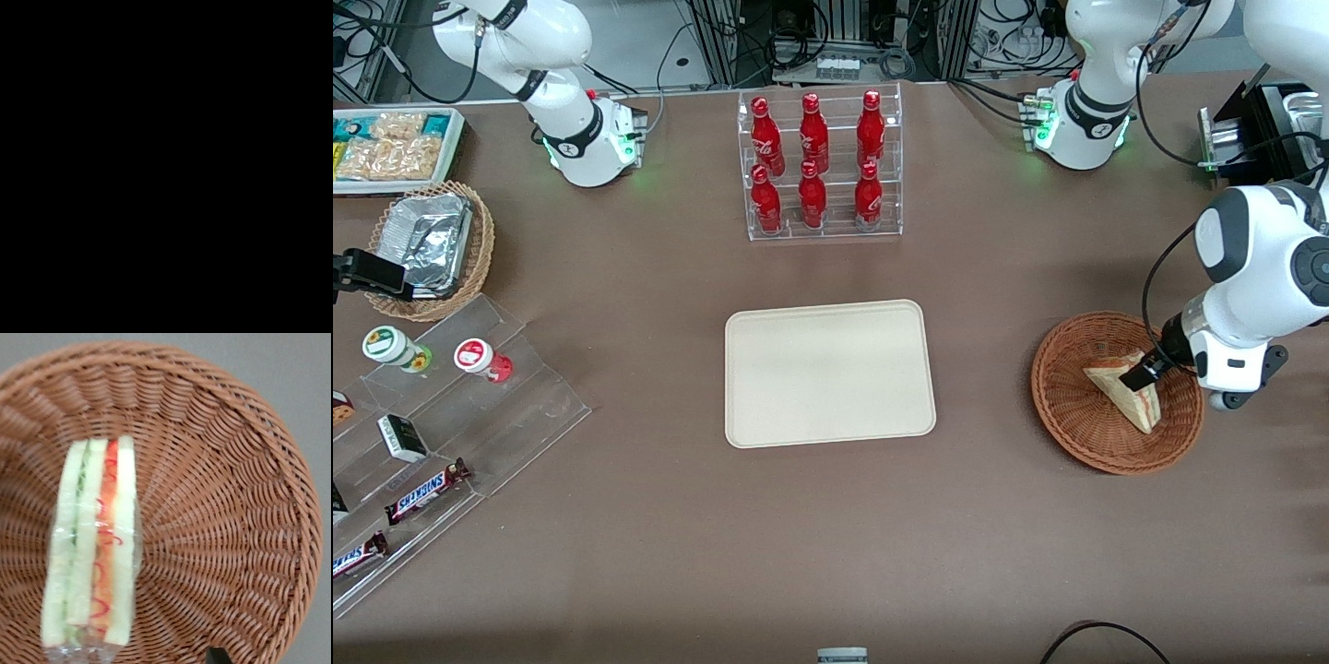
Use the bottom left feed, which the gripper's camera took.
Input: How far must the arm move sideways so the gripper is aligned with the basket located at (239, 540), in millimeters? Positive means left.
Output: -105
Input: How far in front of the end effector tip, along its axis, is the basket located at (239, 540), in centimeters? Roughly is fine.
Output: 14
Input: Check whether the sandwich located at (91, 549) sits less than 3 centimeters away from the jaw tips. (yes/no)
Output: No.
